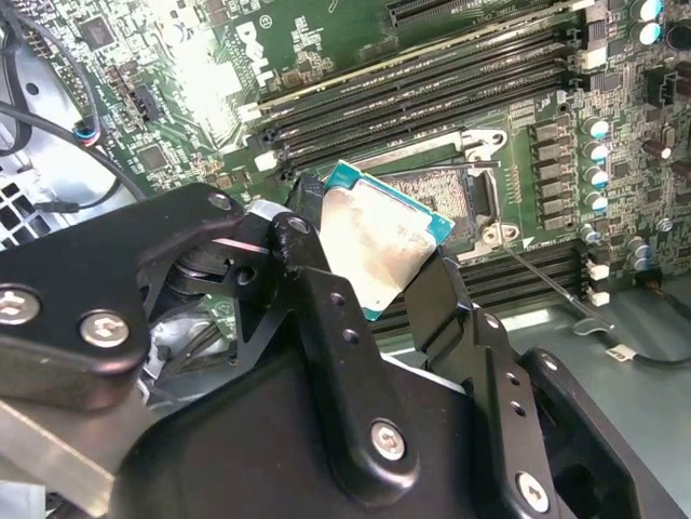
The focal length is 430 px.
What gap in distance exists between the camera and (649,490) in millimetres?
83

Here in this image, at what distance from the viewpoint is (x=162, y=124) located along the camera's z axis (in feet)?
0.687

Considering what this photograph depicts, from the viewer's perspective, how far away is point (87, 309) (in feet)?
0.202

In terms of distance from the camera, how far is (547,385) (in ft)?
0.346

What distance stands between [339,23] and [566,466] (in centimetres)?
18.0

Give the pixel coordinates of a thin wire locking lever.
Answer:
[546,279]

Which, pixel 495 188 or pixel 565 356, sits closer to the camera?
pixel 495 188

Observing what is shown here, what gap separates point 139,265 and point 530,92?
7.40 inches

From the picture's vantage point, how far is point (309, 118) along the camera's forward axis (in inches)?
7.98

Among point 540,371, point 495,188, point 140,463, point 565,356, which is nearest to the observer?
point 140,463

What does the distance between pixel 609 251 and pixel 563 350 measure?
0.062 m

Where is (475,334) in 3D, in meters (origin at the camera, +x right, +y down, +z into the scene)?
(0.034, 0.020, 0.111)

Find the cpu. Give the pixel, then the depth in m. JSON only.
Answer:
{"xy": [373, 243], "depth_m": 0.144}

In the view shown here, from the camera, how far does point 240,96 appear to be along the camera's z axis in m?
0.201

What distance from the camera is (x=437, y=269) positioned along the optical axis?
14.2cm

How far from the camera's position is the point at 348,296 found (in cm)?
8.8

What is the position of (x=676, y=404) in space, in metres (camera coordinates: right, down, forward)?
(0.157, 0.070, 0.200)

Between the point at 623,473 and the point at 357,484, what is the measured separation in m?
0.063

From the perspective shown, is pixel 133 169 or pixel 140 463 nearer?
pixel 140 463
